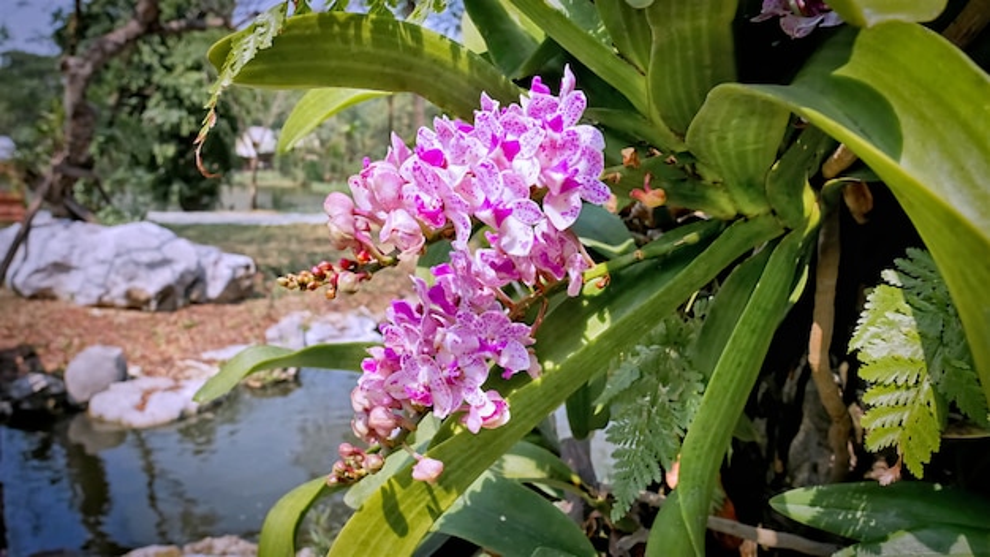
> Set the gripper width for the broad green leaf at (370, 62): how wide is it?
0.042 meters.
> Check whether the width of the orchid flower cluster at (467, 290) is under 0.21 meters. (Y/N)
Y.
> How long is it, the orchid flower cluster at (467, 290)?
0.260 meters.
